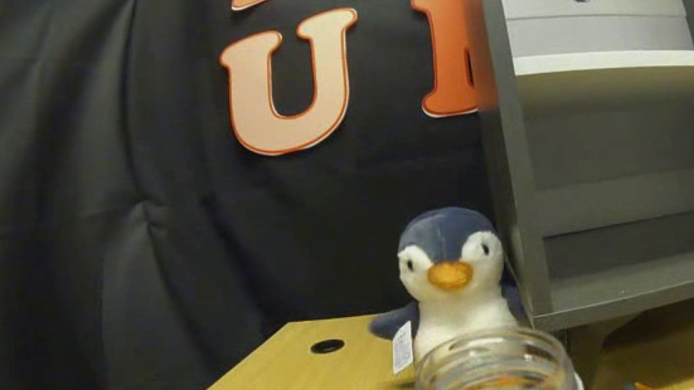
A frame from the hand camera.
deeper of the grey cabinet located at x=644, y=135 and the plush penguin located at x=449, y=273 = The grey cabinet
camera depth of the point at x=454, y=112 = 0.63 metres
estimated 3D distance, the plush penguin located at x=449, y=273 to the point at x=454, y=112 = 0.42 metres
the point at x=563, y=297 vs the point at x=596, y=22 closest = The point at x=563, y=297
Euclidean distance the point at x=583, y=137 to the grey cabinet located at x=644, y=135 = 0.08 metres
